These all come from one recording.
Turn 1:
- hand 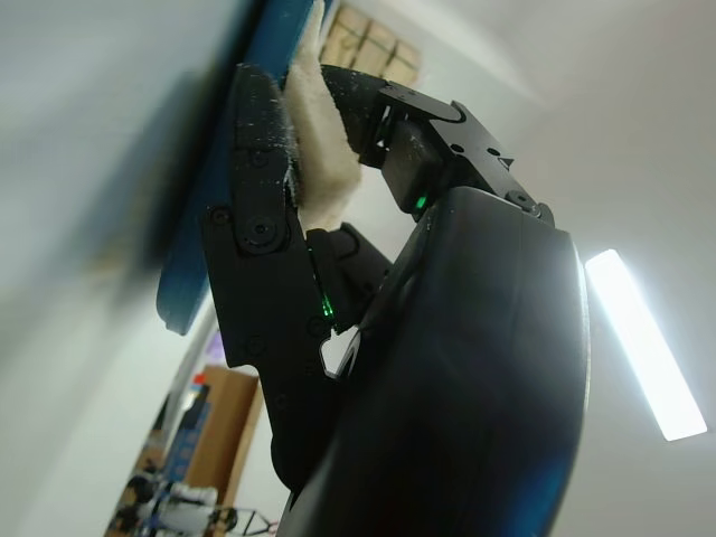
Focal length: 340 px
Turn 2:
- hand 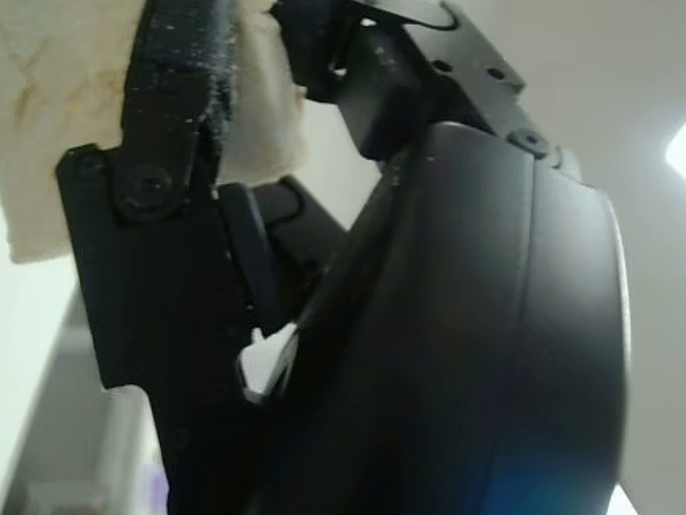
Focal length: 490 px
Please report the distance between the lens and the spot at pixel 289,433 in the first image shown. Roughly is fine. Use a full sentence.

The spot at pixel 289,433 in the first image shown appears at a camera distance of 69 millimeters.

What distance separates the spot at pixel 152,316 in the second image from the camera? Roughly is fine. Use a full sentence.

The spot at pixel 152,316 in the second image has a depth from the camera of 71 millimeters.

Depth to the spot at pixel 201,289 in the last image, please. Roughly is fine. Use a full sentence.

From the lens, the spot at pixel 201,289 in the last image is about 74 millimeters away.

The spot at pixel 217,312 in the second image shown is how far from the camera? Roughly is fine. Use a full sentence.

The spot at pixel 217,312 in the second image shown sits 74 millimeters from the camera.

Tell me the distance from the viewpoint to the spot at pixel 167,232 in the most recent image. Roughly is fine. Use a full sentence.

The camera's distance to the spot at pixel 167,232 in the most recent image comes out to 73 millimeters.

